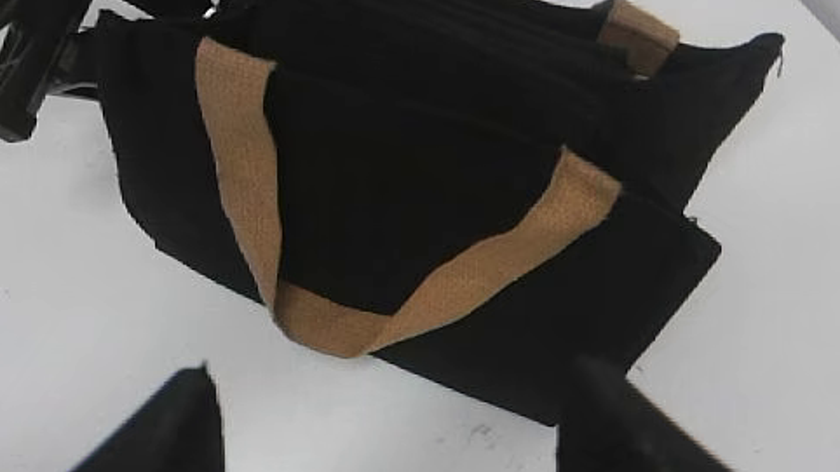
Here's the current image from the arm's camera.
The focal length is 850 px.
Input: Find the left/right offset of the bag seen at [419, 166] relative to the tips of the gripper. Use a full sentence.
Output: Relative to the jaws, the side-to-side position of the bag seen at [419, 166] is 1.2 cm right.
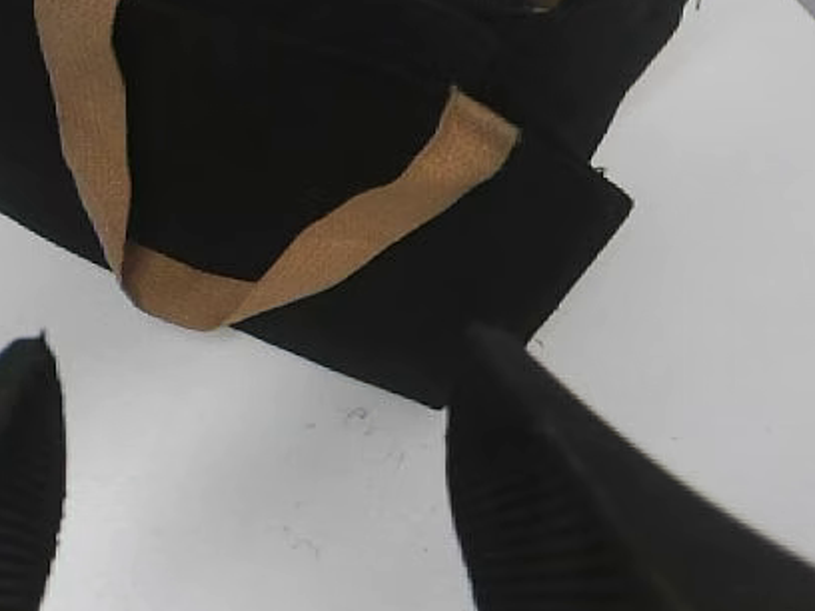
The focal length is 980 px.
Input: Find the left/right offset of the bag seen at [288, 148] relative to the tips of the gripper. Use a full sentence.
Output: Relative to the jaws, the side-to-side position of the bag seen at [288, 148] is 1.2 cm right.
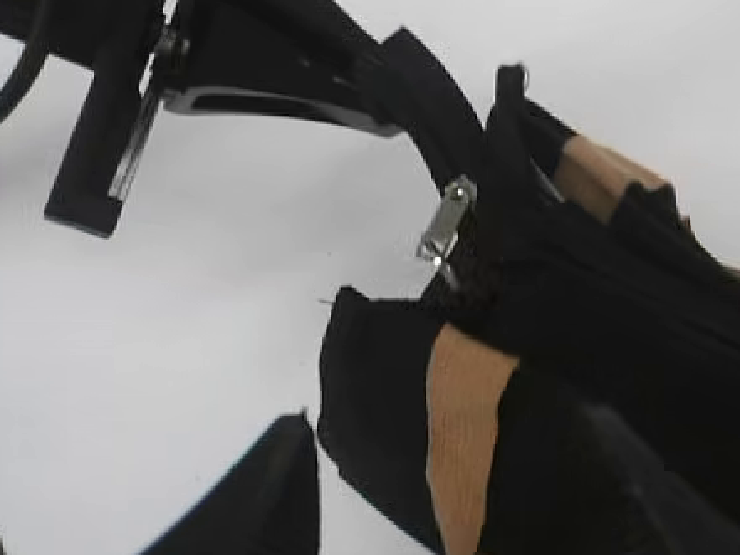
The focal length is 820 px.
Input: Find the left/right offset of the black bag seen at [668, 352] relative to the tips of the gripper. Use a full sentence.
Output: Relative to the jaws, the side-to-side position of the black bag seen at [668, 352] is 7.0 cm right.
